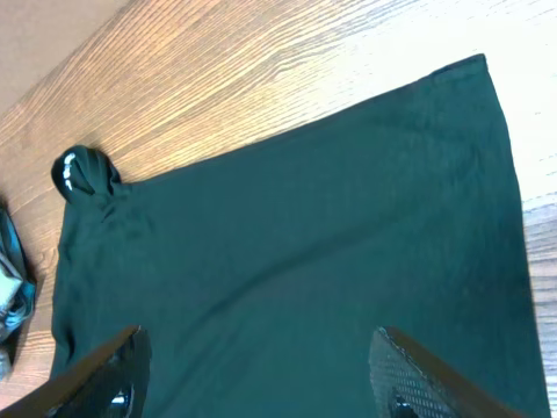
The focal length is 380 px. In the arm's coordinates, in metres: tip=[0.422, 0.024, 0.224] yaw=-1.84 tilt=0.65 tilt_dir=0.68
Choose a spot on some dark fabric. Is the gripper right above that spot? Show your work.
Dark fabric: pixel (335, 232)
Spot straight below the gripper: (416, 235)
Offset right in the picture ≈ -0.067 m
Offset up in the picture ≈ -0.003 m
Picture right, in the arm's axes = (cos(yaw), sin(yaw)) = (cos(-1.84), sin(-1.84)) = (-0.266, -0.964)
Picture up, in the arm's axes = (-sin(yaw), cos(yaw)) = (0.964, -0.266)
Move = offset right × picture right + offset up × picture up = -0.067 × (-0.266, -0.964) + (-0.003) × (0.964, -0.266) = (0.015, 0.065) m
Goal = tip + move = (0.422, 0.024) + (0.015, 0.065) = (0.437, 0.089) m
Distance to move = √(0.015² + 0.065²) = 0.067 m
Lined up (within 0.02 m)? 0.067 ≥ 0.02, so no
